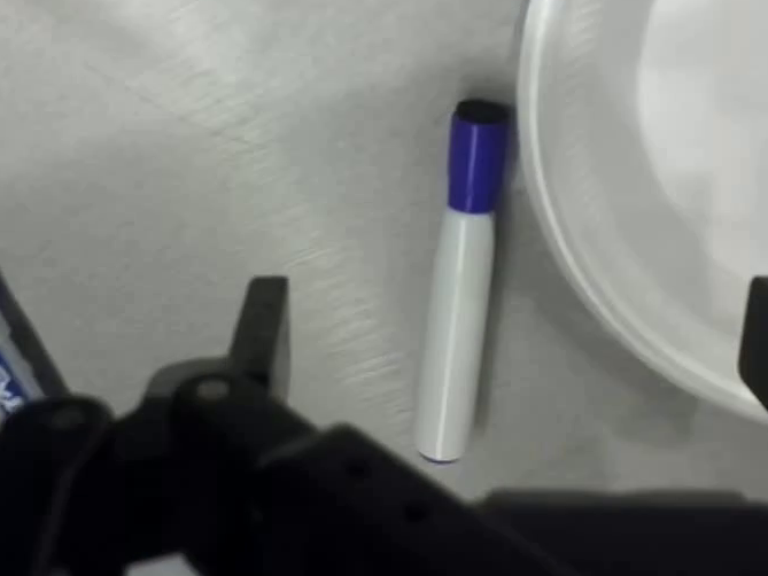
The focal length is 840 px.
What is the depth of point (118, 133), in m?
0.28
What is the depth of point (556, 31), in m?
0.23
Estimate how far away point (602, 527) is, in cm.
9.2
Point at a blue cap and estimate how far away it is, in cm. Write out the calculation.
Position in the image: (478, 164)
Endpoints: (475, 212), (481, 101)
Apparent size = sqrt((481 - 475)^2 + (212 - 101)^2) = 111 px
Real size: about 3.4 cm
Depth = focal length * real size / apparent size = 840 * 3.4 / 111 = 25.7 cm
